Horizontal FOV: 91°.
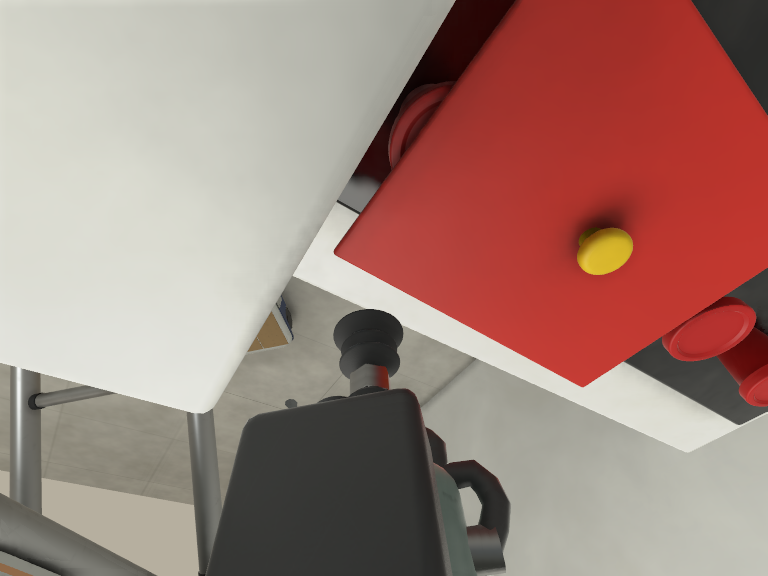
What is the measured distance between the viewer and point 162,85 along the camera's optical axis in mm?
73

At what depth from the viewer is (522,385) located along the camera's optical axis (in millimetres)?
1413

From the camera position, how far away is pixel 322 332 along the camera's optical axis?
5.040ft

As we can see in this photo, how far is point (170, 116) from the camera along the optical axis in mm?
76

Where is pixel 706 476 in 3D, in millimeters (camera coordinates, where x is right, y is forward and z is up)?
(739, 863, -432)

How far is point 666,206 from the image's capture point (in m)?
0.193

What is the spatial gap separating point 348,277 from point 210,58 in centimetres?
25.8

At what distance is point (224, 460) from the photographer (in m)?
2.090

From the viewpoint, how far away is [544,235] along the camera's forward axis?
199mm

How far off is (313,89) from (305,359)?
1626 millimetres

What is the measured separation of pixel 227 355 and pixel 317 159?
0.230 feet

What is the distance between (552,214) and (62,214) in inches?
7.58

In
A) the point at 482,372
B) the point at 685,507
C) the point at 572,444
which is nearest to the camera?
the point at 685,507

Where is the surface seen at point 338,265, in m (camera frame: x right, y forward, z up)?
(-0.038, 0.318, 0.019)

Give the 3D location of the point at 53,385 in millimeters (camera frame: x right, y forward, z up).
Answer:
(-1430, 1630, -422)

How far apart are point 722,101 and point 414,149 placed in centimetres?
13.4

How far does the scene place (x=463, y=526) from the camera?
0.078m

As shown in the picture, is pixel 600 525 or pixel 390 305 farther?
pixel 600 525

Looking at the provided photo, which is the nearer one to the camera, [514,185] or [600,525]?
[514,185]

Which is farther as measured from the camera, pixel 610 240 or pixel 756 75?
pixel 756 75

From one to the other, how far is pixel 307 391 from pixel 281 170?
1788mm

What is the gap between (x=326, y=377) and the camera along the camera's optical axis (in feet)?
5.613

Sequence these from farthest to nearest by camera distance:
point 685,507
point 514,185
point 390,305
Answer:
point 685,507
point 390,305
point 514,185
